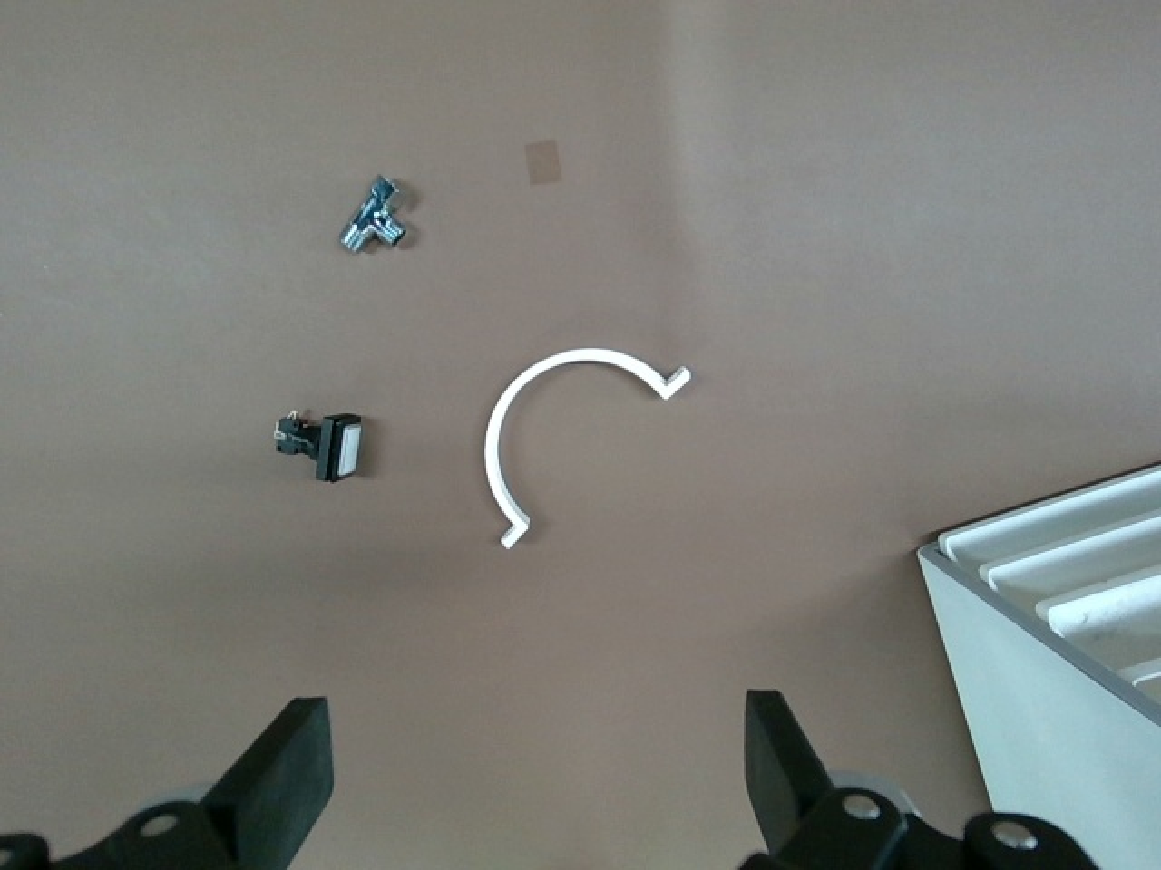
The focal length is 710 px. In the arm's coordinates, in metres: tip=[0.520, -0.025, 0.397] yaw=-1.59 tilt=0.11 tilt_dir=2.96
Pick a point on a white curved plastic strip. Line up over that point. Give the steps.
White curved plastic strip: pixel (586, 354)
Going straight down, the gripper lands at: (581, 422)
Error right in the picture ≈ 0.005 m
Error up in the picture ≈ 0.054 m
Picture right, in the arm's axes = (cos(yaw), sin(yaw)) = (cos(-1.59), sin(-1.59)) = (-0.019, -1.000)
Picture up, in the arm's axes = (-sin(yaw), cos(yaw)) = (1.000, -0.019)
Move = error right × picture right + error up × picture up = 0.005 × (-0.019, -1.000) + 0.054 × (1.000, -0.019) = (0.054, -0.006) m
Target = tip + move = (0.520, -0.025) + (0.054, -0.006) = (0.574, -0.031) m
Distance to move = √(0.054² + (-0.006)²) = 0.054 m
Lined up already (within 0.02 m)? 0.054 ≥ 0.02, so no
